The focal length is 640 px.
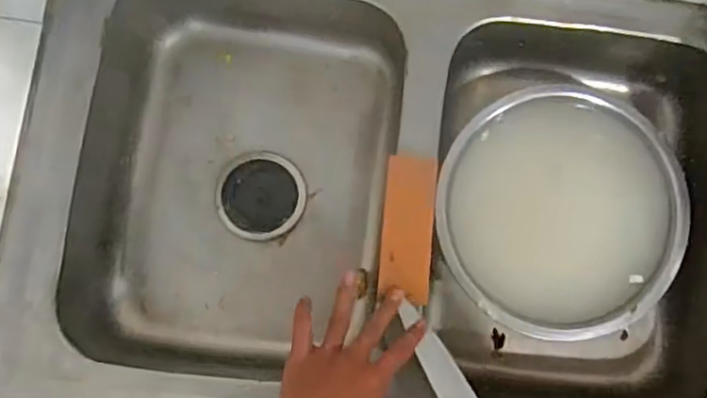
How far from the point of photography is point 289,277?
0.789 m

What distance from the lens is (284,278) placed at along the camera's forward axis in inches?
31.05

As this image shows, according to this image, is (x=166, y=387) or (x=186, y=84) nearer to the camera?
(x=166, y=387)

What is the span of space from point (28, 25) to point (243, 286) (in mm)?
349

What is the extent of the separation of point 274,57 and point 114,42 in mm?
184

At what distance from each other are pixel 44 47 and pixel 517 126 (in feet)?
1.620

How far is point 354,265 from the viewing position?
78.4cm

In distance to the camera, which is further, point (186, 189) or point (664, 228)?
point (186, 189)

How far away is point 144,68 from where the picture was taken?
2.542 ft

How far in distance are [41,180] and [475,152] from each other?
444mm

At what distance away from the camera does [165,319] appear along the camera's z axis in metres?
0.757

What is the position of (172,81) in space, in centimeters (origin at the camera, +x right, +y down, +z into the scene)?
(-20.9, -13.9, 79.3)

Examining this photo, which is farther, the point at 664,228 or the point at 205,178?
the point at 205,178

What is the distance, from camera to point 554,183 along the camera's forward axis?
2.318ft

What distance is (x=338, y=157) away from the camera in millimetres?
806

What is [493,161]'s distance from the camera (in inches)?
27.89

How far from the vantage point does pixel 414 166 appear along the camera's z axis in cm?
65.3

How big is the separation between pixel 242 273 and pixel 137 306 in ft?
0.399

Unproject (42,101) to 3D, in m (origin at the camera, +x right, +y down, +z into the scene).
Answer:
(-0.306, -0.097, 0.688)

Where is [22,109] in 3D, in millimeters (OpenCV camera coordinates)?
(-324, -88, 685)

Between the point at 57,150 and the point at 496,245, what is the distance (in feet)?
1.535
